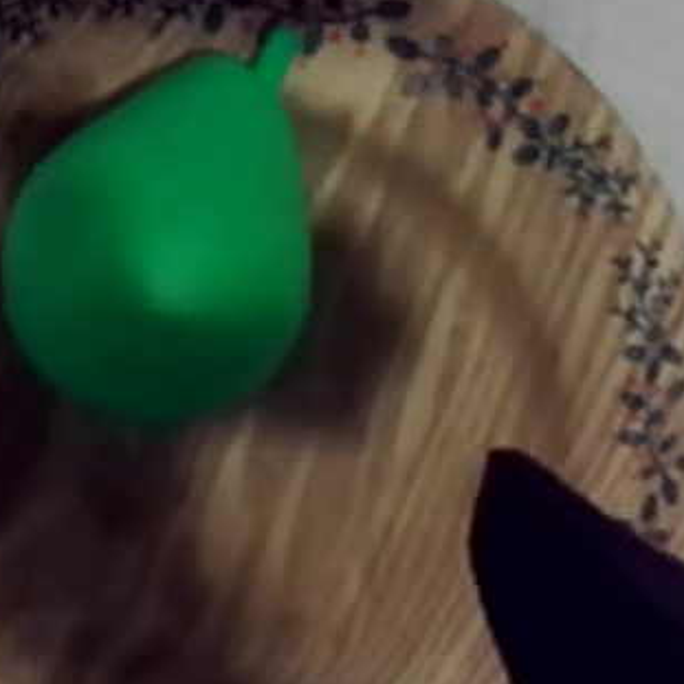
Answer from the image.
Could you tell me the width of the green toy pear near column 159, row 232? ~6.3 centimeters
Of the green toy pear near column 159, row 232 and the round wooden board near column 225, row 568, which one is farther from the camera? The round wooden board
